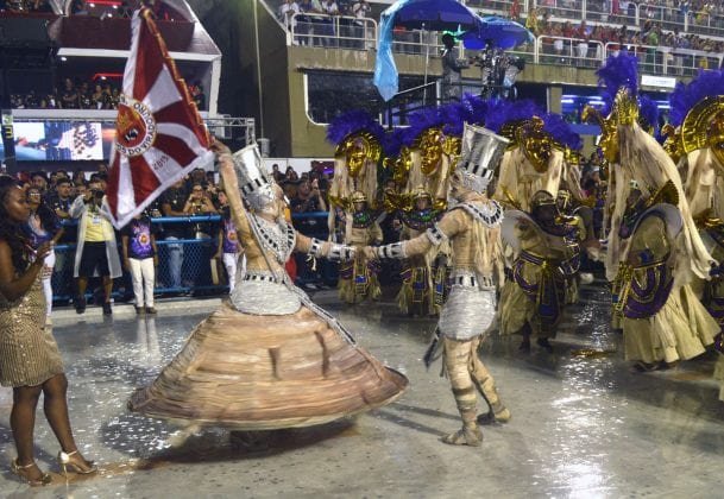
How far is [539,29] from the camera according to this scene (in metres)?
29.1

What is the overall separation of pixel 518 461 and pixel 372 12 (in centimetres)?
2570

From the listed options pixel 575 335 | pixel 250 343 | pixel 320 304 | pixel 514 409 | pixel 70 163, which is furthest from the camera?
pixel 70 163

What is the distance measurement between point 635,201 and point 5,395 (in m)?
6.02

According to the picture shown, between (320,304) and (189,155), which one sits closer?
(189,155)

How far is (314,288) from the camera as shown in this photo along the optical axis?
12.2 metres

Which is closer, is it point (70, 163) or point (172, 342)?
point (172, 342)

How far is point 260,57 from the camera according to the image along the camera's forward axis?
25953 millimetres

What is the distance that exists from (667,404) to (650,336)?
0.88 meters

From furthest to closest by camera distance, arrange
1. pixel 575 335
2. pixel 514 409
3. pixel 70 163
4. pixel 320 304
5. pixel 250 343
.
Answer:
pixel 70 163 → pixel 320 304 → pixel 575 335 → pixel 514 409 → pixel 250 343

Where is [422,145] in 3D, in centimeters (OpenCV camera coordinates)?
(84, -144, 954)

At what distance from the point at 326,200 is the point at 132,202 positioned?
8.59 metres

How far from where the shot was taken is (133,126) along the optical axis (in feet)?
15.0

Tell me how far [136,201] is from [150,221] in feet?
19.6

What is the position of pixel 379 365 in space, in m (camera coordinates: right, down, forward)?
(0.13, 0.82, 4.87)

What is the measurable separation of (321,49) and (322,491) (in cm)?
2165

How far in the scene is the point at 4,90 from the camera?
11617 millimetres

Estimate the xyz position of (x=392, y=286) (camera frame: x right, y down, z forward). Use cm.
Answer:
(56, 67, 1241)

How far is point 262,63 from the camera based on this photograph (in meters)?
25.9

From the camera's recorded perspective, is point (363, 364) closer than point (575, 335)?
Yes

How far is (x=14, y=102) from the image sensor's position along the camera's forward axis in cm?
1900

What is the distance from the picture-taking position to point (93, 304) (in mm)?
10734

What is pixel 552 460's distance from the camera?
4.32 meters
